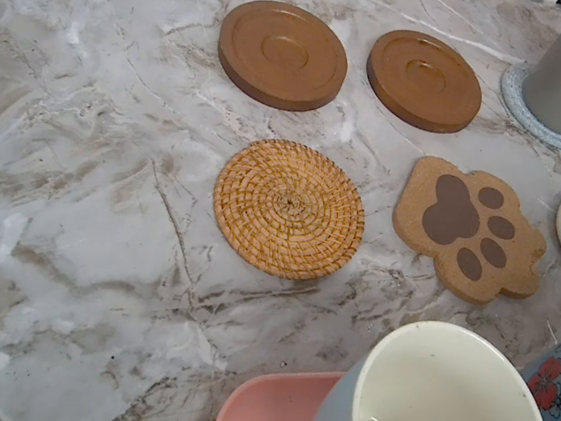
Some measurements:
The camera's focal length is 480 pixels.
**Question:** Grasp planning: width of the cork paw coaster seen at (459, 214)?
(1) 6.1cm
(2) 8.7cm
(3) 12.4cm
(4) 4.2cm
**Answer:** (3)

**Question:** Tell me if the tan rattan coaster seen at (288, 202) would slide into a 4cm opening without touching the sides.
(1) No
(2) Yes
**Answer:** (1)

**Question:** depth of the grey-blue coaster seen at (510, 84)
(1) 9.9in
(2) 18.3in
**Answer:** (2)

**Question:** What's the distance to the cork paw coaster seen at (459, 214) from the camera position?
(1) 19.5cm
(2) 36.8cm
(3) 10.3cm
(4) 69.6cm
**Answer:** (2)

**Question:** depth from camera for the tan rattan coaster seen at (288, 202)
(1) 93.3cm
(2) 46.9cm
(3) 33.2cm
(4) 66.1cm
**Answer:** (3)

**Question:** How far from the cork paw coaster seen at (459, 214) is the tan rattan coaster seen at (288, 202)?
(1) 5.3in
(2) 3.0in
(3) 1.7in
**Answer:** (1)

